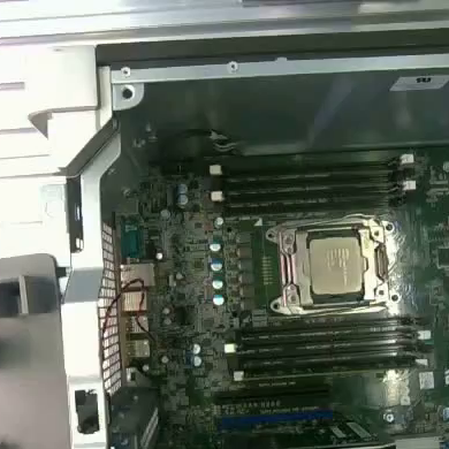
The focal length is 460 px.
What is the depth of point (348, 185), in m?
0.361
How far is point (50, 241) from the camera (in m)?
0.375
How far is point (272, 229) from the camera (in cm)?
35.9
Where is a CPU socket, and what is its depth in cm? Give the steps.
Pixel: (333, 259)
Edge pixels: (282, 267), (388, 262)
Size in pixels = √((388 − 282)² + (267 − 262)²) = 106 px
Real size ≈ 8.5 cm
Depth = focal length × real size / size in pixels = 460 × 8.5 / 106 = 36.9 cm
